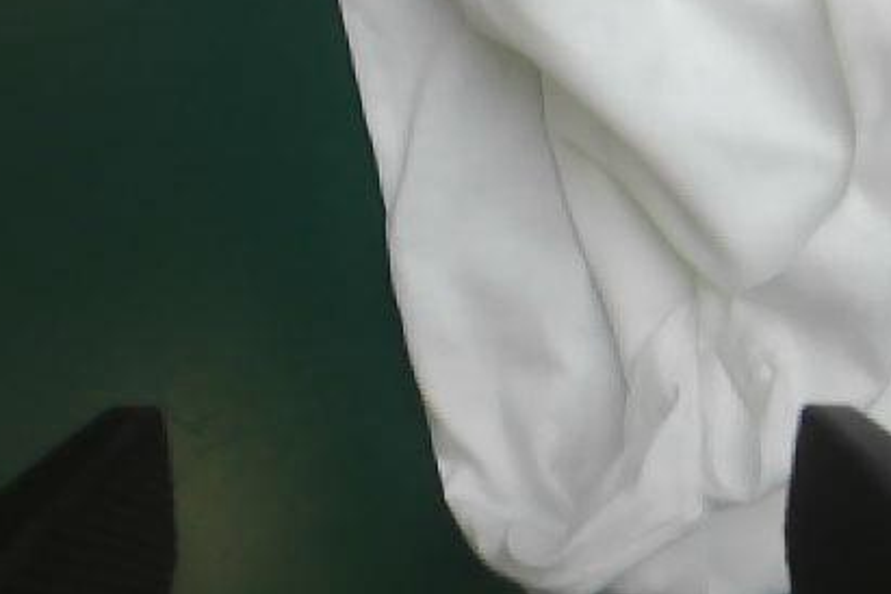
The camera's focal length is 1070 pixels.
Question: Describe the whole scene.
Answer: Folded, wrinkled white cloth fills most of the right side of the view. The left side is a bare, dark green surface with a faint lighter patch near the bottom. The dark tips of a gripper reach in from the two lower corners.

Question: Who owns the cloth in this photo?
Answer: The photo can't show who owns it.

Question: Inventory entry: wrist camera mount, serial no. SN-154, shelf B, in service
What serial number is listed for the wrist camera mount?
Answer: SN-154

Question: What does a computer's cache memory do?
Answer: It keeps frequently used data close to the processor so it can be reached faster.

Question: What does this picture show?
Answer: It shows a crumpled piece of white fabric on a dark green surface, with two dark gripper fingers at the bottom edge.

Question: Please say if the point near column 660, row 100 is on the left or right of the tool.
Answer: Right, no doubt.

